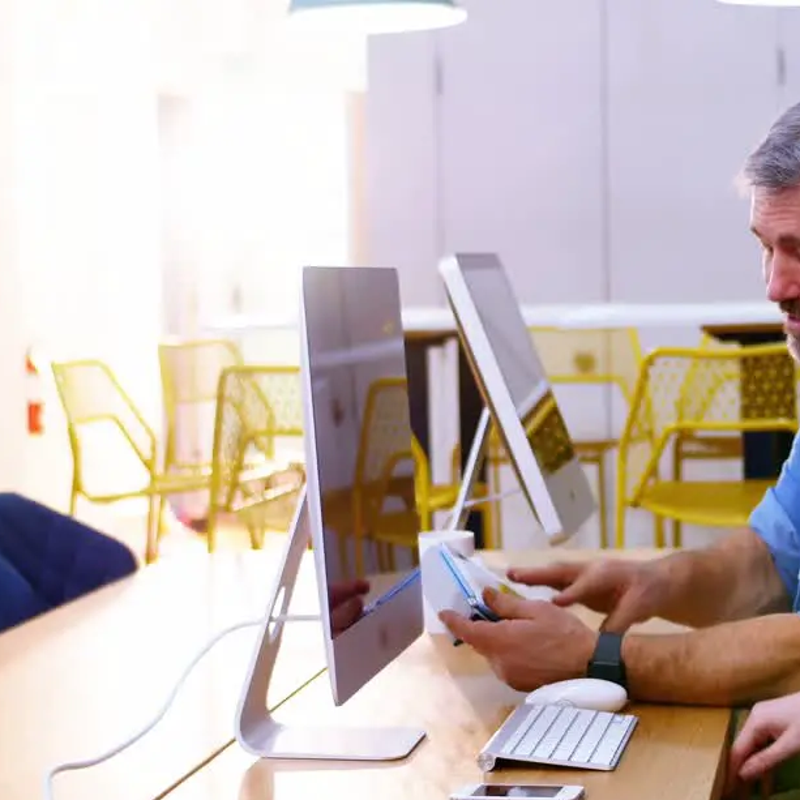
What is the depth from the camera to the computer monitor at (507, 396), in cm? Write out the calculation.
Edges: (461, 254), (573, 535)
Actual size across the line of sight ≈ 38.3 cm
Size in the image = √((573 - 461)² + (535 - 254)²) = 302 px
Focal length ≈ 1820 px
Depth = focal length · actual size / size in the image = 1820 · 38.3 / 302 = 230.8 cm
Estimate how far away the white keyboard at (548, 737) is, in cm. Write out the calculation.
Edges: (490, 738), (630, 737)
Actual size across the line of sight ≈ 13.7 cm
Size in the image = √((630 - 490)² + (738 - 737)²) = 140 px
Depth = focal length · actual size / size in the image = 1820 · 13.7 / 140 = 178.1 cm
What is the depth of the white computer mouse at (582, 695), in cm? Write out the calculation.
Edges: (527, 694), (626, 703)
Actual size across the line of sight ≈ 10.5 cm
Size in the image = √((626 - 527)² + (703 - 694)²) = 99 px
Depth = focal length · actual size / size in the image = 1820 · 10.5 / 99 = 193.0 cm
